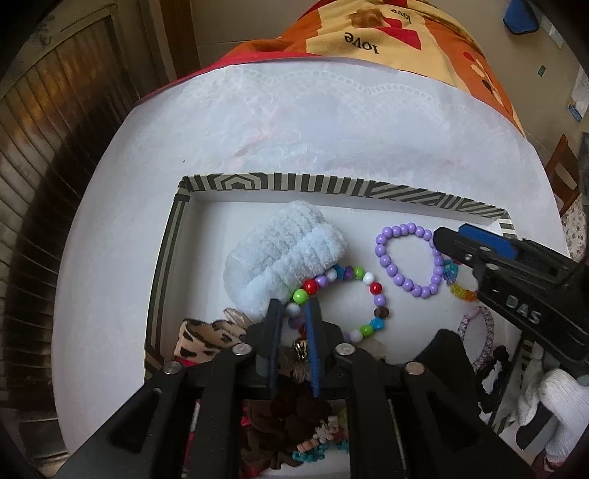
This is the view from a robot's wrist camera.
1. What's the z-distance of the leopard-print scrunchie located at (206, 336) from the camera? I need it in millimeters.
97 mm.
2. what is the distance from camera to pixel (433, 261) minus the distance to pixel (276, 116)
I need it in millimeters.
-28 mm.
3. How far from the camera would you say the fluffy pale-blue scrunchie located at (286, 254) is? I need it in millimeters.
129 mm.
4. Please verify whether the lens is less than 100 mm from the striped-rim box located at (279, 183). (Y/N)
N.
